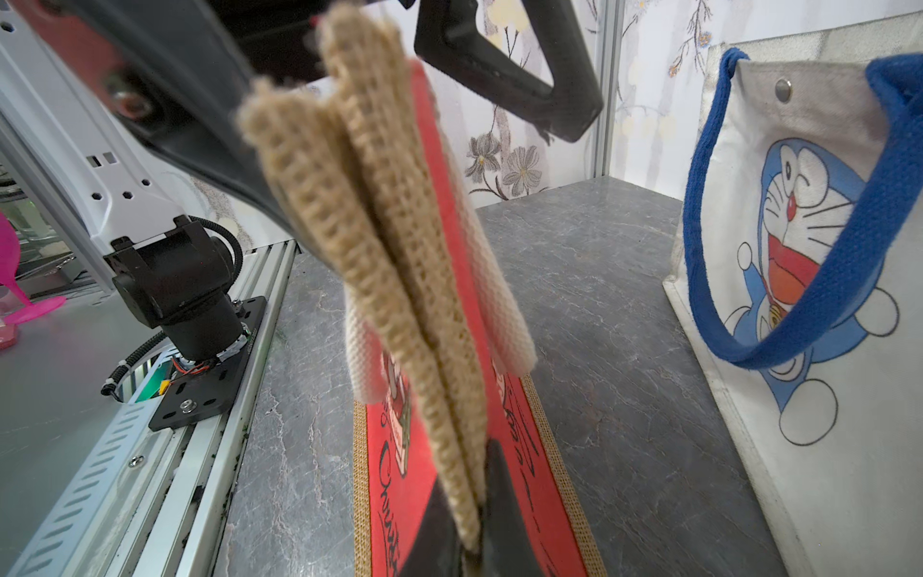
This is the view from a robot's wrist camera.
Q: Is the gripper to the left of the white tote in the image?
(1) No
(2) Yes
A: (2)
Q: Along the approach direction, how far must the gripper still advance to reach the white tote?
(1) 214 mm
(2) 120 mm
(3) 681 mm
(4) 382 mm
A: (2)
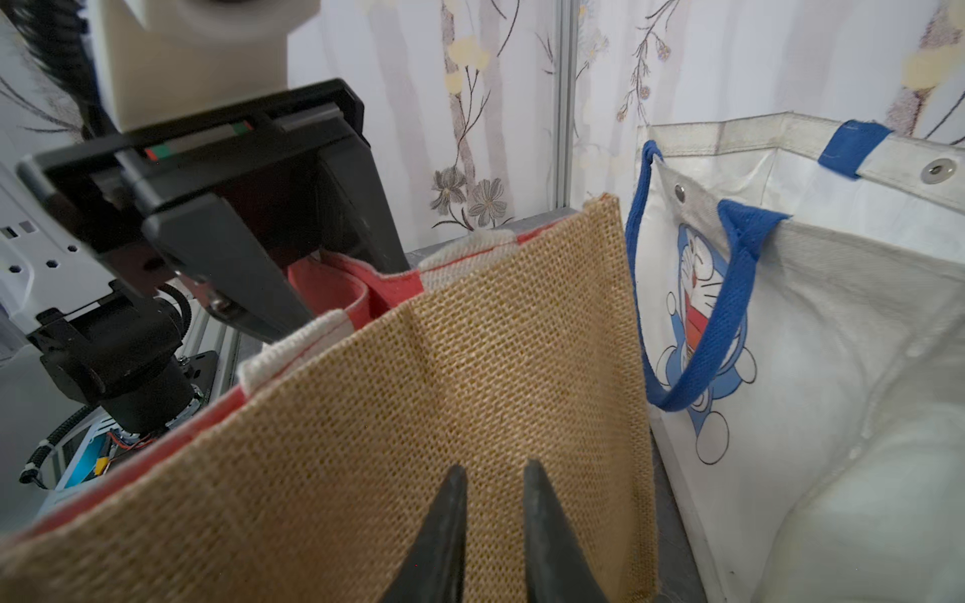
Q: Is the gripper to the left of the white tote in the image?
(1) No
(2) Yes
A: (2)
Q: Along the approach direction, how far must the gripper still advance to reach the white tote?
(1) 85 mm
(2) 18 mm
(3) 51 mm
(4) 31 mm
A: (1)
